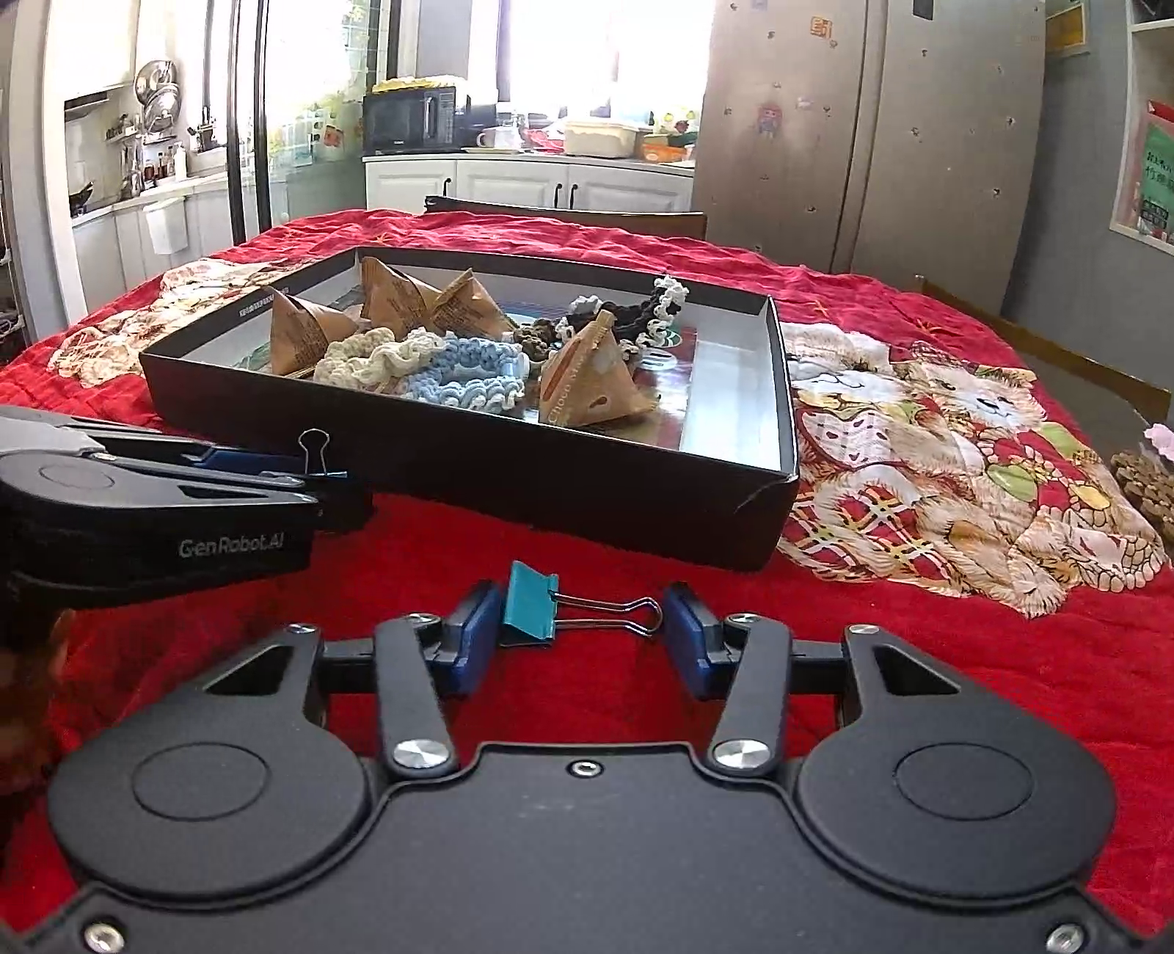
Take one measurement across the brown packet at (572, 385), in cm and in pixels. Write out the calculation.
Actual size ~ 4.0 cm
Edges: (539, 402), (624, 361)
Apparent size = sqrt((624 - 539)**2 + (402 - 361)**2) = 94 px
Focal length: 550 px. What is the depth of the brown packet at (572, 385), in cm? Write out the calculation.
Depth = focal length * actual size / apparent size = 550 * 4.0 / 94 = 23.4 cm
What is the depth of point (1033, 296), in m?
1.025
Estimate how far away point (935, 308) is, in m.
0.512
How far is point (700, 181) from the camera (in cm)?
126.8
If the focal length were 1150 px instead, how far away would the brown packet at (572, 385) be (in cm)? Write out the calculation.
Depth = focal length * actual size / apparent size = 1150 * 4.0 / 94 = 48.9 cm
